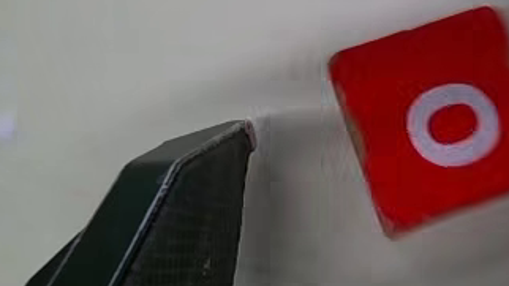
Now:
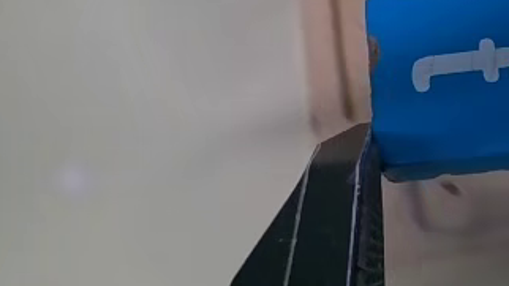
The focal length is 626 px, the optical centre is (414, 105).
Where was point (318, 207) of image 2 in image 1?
on the gripper
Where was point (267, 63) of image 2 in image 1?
out of view
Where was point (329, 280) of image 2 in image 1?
on the gripper
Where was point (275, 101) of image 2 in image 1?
out of view
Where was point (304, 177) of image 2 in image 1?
on the gripper
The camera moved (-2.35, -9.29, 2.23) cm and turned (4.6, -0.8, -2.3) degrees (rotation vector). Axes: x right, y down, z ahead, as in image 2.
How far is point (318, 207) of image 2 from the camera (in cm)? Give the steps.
Match in image 1: it moves with the camera, so can't triangulate
Depth by eye ~ 7.2 cm
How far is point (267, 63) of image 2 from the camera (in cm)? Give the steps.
Match in image 1: out of view, so can't triangulate
Depth by eye ~ 13.7 cm
